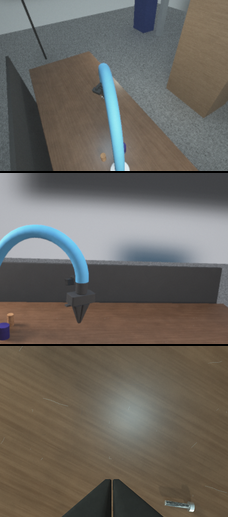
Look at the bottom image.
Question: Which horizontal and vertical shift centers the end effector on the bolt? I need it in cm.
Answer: right 8.2, then down 6.8

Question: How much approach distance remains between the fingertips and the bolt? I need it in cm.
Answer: 7.9

